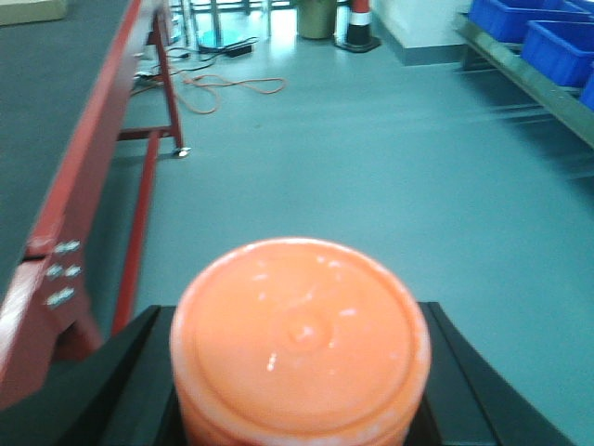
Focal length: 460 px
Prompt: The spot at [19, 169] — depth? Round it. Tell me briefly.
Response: 0.7 m or so.

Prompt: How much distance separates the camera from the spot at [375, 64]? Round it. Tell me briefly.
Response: It's about 2.8 m away.

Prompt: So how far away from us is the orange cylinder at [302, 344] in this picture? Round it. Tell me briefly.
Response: About 0.1 m from the camera.

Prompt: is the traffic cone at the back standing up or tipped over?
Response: the cone is standing upright.

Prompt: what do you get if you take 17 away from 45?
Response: 45 minus 17 is 28.

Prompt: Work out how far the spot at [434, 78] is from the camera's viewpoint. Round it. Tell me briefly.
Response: I'd say 2.6 m.

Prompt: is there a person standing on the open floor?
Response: no, nobody's there

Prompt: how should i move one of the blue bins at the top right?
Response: hold it by both sides and keep it level

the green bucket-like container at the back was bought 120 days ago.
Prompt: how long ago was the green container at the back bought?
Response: it was bought 120 days ago.

